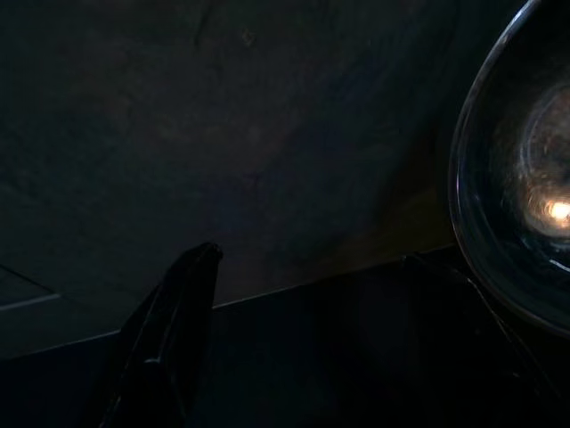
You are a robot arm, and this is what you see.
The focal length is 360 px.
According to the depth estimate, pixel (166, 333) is 2.8 inches from the camera.
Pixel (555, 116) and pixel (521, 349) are 9.6 inches apart.
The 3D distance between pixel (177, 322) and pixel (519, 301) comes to 8.3 inches.
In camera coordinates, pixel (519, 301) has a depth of 8.3 inches.
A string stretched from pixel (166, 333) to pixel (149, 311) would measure 0.3 inches.
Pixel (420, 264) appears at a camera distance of 3.8 inches.
